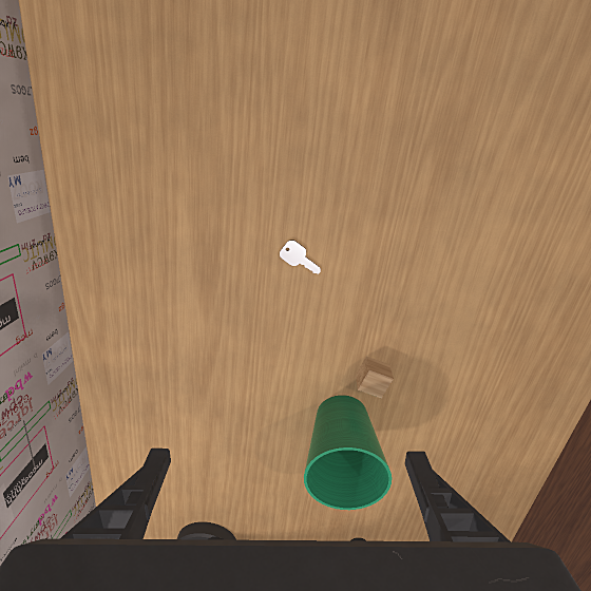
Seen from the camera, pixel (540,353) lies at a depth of 16.1 inches.
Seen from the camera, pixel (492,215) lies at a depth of 13.8 inches.
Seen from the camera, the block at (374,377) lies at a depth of 15.7 inches.
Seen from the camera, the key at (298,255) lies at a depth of 14.7 inches.
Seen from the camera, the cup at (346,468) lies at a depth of 16.8 inches.
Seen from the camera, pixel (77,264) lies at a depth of 15.5 inches.
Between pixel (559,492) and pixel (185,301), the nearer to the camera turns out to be pixel (185,301).
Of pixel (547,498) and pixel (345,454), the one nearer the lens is pixel (345,454).
